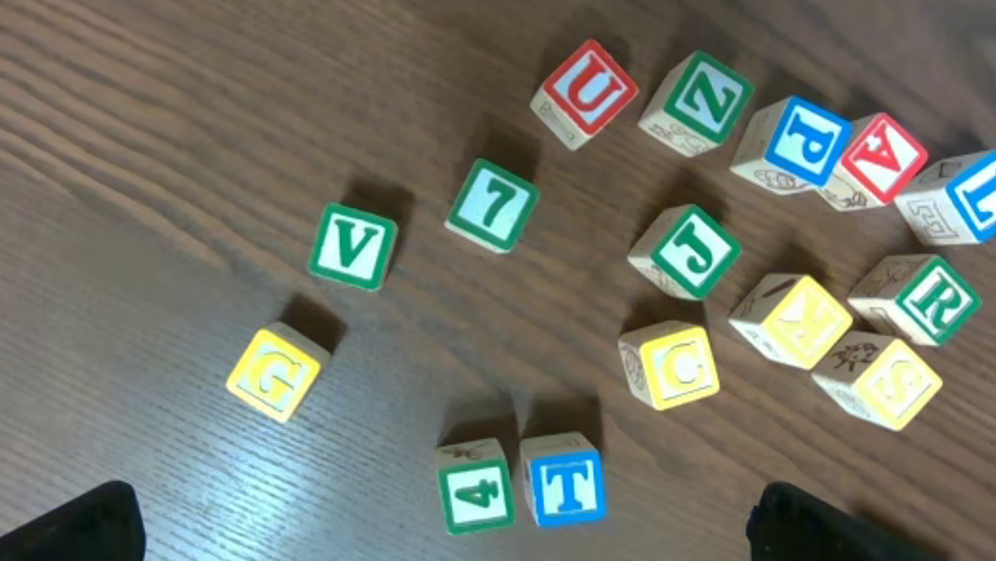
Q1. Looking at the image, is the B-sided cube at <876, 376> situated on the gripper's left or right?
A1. Right.

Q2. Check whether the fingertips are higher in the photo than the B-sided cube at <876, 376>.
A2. No.

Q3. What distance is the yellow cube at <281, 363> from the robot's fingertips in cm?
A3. 17.4 cm.

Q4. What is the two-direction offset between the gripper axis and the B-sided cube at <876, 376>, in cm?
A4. Right by 18.8 cm / down by 7.4 cm.

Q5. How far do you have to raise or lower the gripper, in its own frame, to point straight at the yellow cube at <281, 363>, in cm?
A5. Down by 6.4 cm.

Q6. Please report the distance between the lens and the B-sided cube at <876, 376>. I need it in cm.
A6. 26.4 cm.

